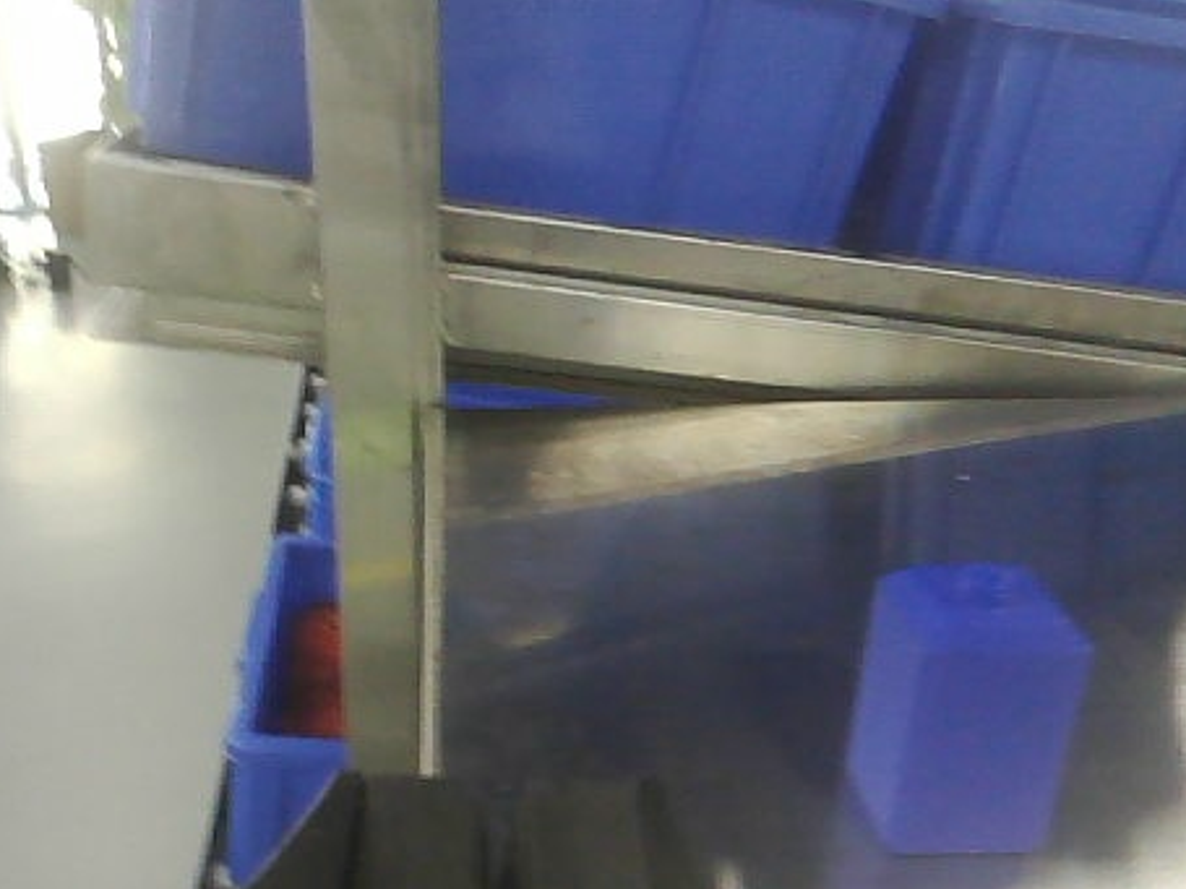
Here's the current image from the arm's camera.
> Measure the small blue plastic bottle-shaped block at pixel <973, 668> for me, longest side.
8.1 cm
